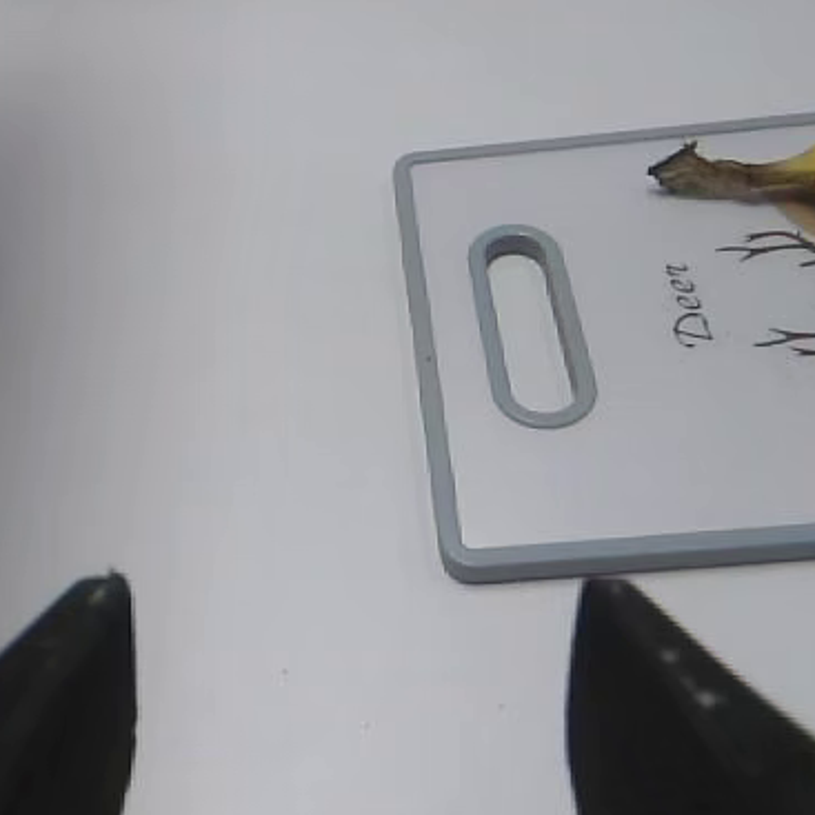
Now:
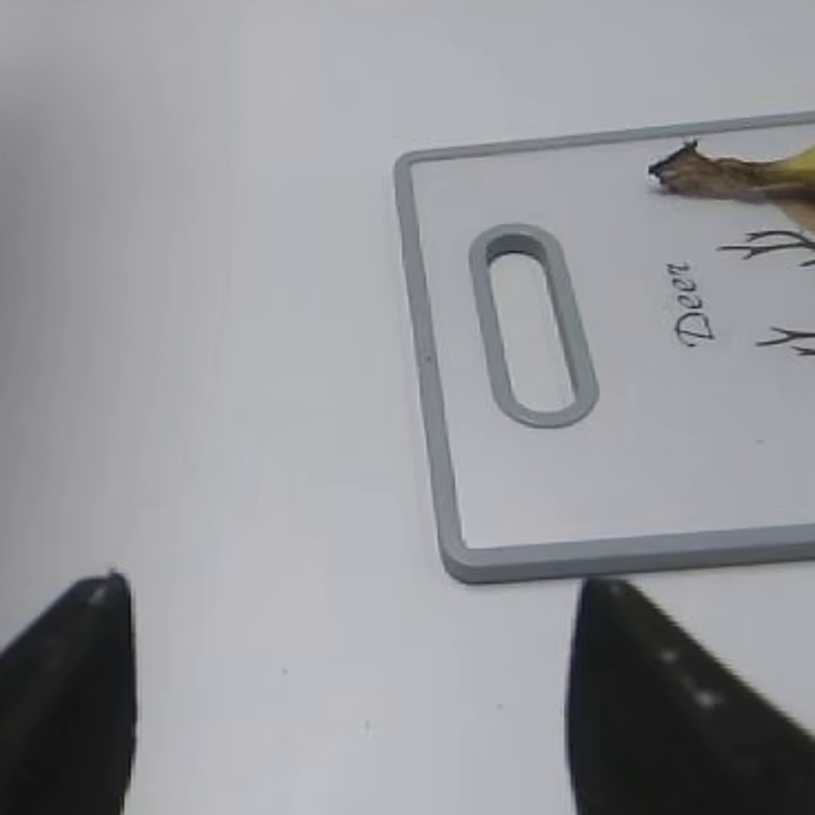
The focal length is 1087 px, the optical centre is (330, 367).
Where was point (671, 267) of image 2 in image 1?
[670, 268]
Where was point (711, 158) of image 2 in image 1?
[710, 160]
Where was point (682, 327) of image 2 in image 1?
[681, 328]
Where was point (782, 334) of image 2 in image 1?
[781, 334]
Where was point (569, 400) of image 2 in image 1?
[568, 401]
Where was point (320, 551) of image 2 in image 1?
[320, 552]
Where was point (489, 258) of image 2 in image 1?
[488, 259]
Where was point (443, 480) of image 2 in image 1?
[442, 481]
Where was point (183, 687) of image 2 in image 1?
[183, 687]
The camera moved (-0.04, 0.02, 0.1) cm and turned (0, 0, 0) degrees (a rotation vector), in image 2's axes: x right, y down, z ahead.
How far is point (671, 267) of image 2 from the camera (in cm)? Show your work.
In image 1: (670, 268)
Lens distortion: small
Without the rotation = (670, 268) rotated by (0, 0, 0) degrees = (670, 268)
Disparity in x = 670 - 671 = -1 px, too small to triangulate
Depth by eye: about 45.8 cm
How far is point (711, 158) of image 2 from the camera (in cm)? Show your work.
In image 1: (710, 160)
Lens distortion: small
Without the rotation = (710, 160) rotated by (0, 0, 0) degrees = (710, 160)
Disparity in y = 160 - 158 = 2 px, too small to triangulate
Depth by eye: about 48.7 cm
